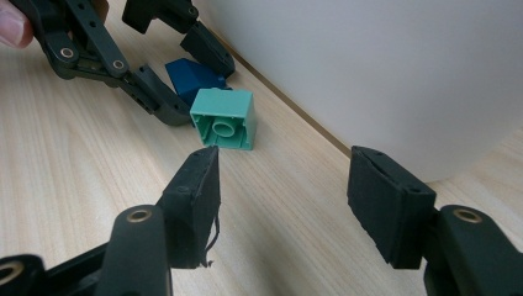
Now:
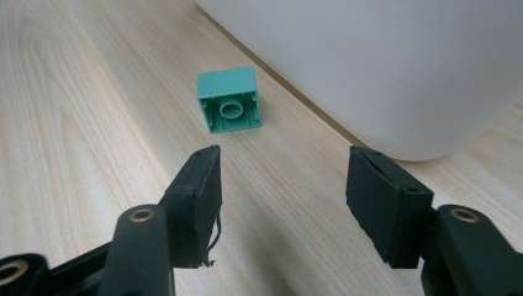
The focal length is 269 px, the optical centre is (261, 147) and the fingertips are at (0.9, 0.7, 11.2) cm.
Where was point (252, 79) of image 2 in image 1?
[245, 105]
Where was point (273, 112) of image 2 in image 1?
[271, 132]
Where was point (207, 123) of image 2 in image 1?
[200, 137]
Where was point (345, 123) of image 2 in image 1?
[346, 142]
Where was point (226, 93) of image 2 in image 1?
[216, 114]
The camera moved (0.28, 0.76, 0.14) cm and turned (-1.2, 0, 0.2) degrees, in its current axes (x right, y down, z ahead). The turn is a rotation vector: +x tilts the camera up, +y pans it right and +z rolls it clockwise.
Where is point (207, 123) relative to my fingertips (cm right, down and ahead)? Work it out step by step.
Match in image 1: (200, 137)
Lens distortion: small
With the camera's turn undone = (200, 137) rotated by (1.2, 0, -0.2) degrees = (200, 132)
Disparity in y = 132 - 123 = 9 px, too small to triangulate
Depth by eye ~ 15.7 cm
Right of the camera = (x - centre x) * depth / focal length = (207 - 261) * 15.7 / 269 = -3.2 cm
Down from the camera = (y - centre y) * depth / focal length = (123 - 147) * 15.7 / 269 = -1.4 cm
Offset = (right, down, depth) - fingertips = (-3.2, -1.4, 15.7) - (0.9, 0.7, 11.2) = (-4.1, -2.1, 4.5) cm
Between the fingers? no
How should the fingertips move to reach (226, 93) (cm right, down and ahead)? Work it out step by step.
Match in image 1: (216, 114)
Lens distortion: small
With the camera's turn undone = (216, 114) rotated by (1.2, 0, -0.2) degrees = (216, 108)
Disparity in y = 108 - 93 = 15 px
Pixels from centre = 108 - 147 = -39 px
Depth = (focal length * move down - pixels from centre * move ahead) / disparity = (269 * 0.76 - (-39) * 0.14) / 15 = (204.44 - (-5.46)) / 15 = 209.9 / 15 = 14.0 cm
Right of the camera = (x - centre x) * depth / focal length = (226 - 261) * 14.0 / 269 = -1.8 cm
Down from the camera = (y - centre y) * depth / focal length = (93 - 147) * 14.0 / 269 = -2.8 cm
Offset = (right, down, depth) - fingertips = (-1.8, -2.8, 14.0) - (0.9, 0.7, 11.2) = (-2.7, -3.5, 2.8) cm
Between the fingers? no
